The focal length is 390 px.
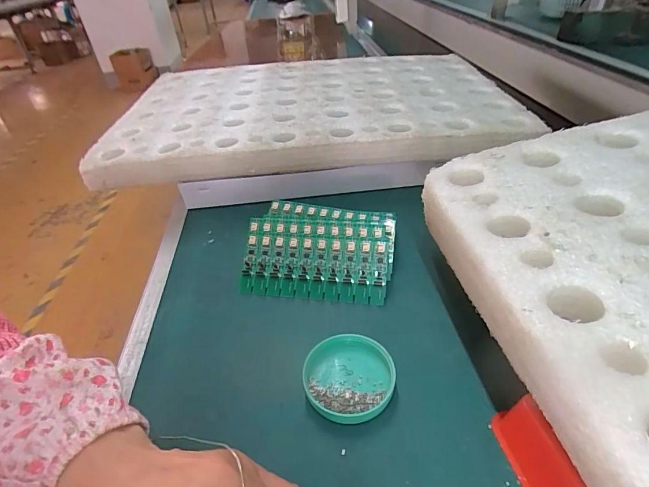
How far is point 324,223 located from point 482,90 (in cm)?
32.7

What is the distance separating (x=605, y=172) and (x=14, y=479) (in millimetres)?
403

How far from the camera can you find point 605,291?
200mm

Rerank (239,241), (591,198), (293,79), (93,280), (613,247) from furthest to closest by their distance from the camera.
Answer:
(93,280)
(293,79)
(239,241)
(591,198)
(613,247)

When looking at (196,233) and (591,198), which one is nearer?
(591,198)

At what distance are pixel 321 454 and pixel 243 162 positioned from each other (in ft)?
1.050

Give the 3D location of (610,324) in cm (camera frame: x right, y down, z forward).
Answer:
(13.7, 3.9, 18.5)

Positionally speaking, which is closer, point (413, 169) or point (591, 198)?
point (591, 198)

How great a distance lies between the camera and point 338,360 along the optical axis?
299 mm

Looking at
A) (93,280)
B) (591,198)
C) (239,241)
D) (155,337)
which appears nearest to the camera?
(591,198)

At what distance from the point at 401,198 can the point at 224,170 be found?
220 mm

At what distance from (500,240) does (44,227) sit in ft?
7.465

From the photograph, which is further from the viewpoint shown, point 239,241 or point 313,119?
point 313,119

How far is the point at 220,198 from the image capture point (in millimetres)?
482

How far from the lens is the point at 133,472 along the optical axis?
19.4 cm

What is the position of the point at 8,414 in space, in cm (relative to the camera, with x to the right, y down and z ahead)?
(-18.4, 10.0, 22.5)

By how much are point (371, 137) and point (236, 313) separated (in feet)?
0.811

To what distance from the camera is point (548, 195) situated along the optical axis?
0.873 feet

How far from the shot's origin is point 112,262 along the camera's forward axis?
5.593 ft

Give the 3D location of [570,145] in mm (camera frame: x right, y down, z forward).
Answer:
(195, -78, 307)

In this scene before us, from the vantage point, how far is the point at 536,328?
0.192 meters

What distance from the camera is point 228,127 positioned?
0.497m

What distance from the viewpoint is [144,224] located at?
5.572 ft
